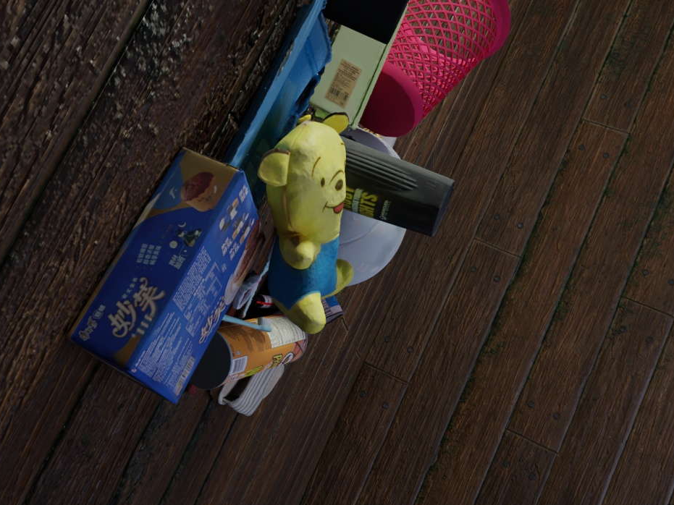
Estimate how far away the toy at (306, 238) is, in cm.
72.2
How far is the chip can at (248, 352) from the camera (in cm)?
88.5
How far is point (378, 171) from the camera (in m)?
0.758
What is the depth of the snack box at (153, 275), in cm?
64.1
